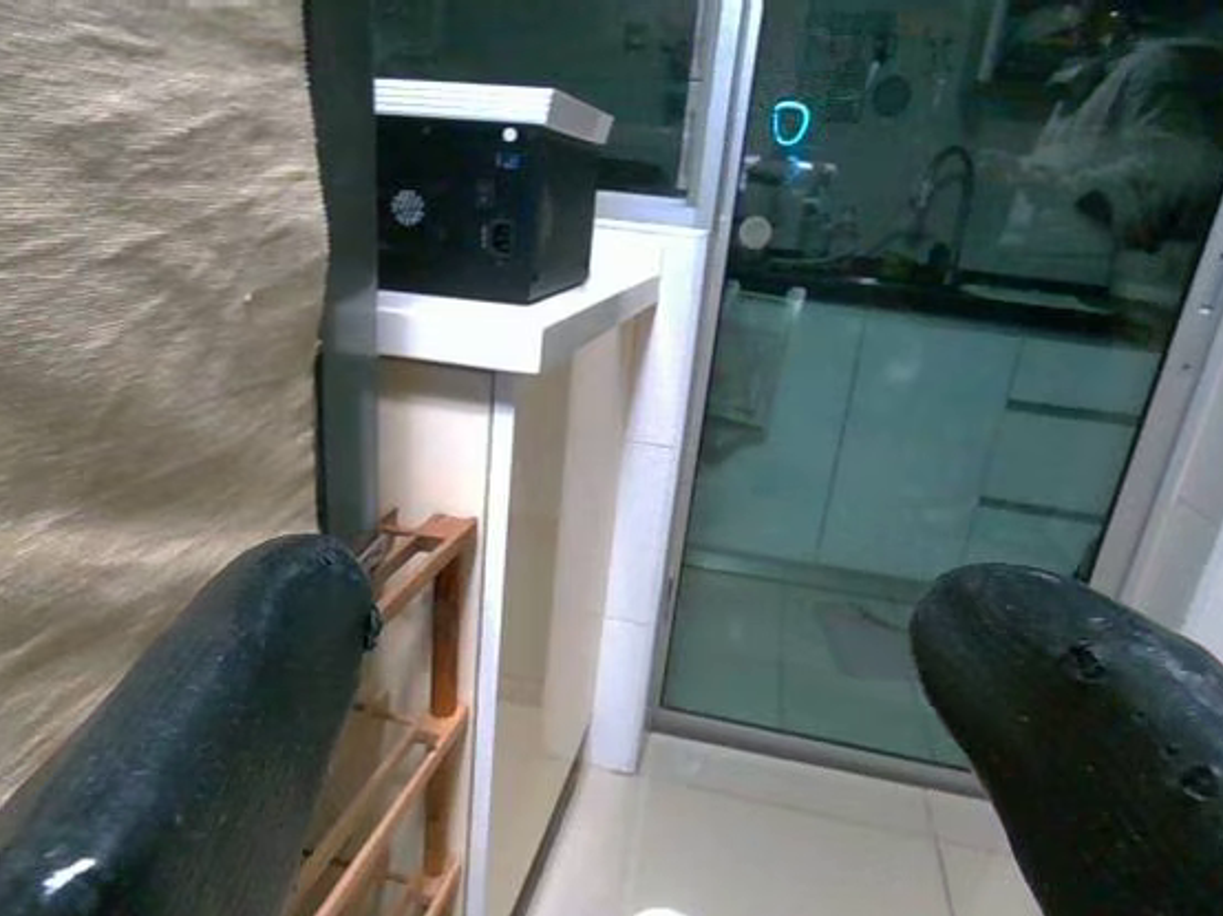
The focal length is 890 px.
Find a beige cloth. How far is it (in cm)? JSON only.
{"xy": [104, 243], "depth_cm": 29.9}
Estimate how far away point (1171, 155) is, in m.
1.076
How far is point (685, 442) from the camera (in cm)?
110.7
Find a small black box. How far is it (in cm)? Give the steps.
Pixel: (482, 199)
Endpoints: (477, 298), (489, 122)
Size in pixels = sqrt((489 - 477)**2 + (298 - 122)**2) = 176 px
Physical size ~ 13.2 cm
Distance = focal length * physical size / size in pixels = 890 * 13.2 / 176 = 66.8 cm
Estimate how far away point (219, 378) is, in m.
0.370
